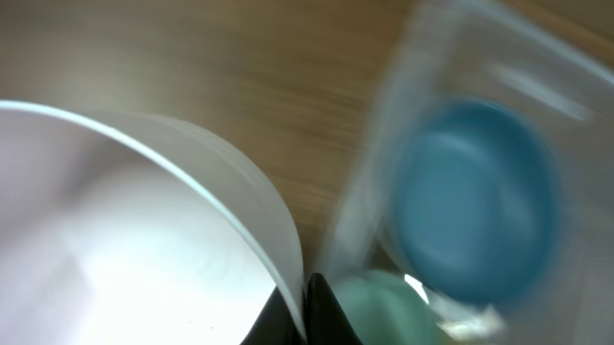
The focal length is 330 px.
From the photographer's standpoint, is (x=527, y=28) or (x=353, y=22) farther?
(x=527, y=28)

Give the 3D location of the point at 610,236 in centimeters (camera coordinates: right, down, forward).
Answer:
(37.3, 7.8, 39.8)

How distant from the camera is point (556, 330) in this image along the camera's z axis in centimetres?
37.5

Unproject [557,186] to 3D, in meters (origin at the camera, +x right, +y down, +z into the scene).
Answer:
(0.297, 0.016, 0.384)

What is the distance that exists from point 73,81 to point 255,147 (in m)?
0.18

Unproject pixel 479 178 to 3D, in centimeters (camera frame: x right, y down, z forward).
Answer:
(19.4, 0.6, 36.5)

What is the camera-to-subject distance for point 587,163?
0.40m

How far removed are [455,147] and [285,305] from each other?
34.4 centimetres

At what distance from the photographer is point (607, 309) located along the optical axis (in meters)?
0.39

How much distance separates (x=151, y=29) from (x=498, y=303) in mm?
466

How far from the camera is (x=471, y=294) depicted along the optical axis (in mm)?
356

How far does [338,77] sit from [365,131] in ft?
0.21

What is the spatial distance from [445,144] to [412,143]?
0.04 meters

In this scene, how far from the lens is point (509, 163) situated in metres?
0.37

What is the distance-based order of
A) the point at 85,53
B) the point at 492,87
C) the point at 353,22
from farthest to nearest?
1. the point at 492,87
2. the point at 353,22
3. the point at 85,53

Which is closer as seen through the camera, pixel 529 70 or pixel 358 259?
pixel 358 259

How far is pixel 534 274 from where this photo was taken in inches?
14.06

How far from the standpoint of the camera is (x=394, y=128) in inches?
13.94

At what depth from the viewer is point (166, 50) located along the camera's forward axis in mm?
316

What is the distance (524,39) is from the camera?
39.3 centimetres

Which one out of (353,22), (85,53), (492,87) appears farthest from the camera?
(492,87)

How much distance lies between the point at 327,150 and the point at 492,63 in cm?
22.9

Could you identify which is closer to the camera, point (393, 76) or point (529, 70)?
point (393, 76)
